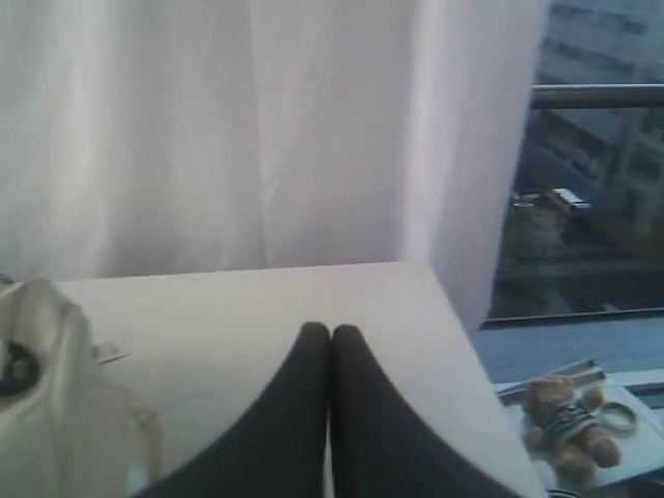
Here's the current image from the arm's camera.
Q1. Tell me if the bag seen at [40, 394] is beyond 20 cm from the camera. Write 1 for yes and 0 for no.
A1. 1

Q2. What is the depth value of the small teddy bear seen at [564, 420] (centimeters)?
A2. 146.7 cm or so.

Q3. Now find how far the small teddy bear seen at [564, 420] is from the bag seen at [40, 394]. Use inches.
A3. The distance is about 58.2 in.

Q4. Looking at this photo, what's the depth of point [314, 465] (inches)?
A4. About 2.6 in.

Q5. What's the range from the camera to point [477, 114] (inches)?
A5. It's about 31.1 in away.

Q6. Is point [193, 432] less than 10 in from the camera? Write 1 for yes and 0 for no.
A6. 0

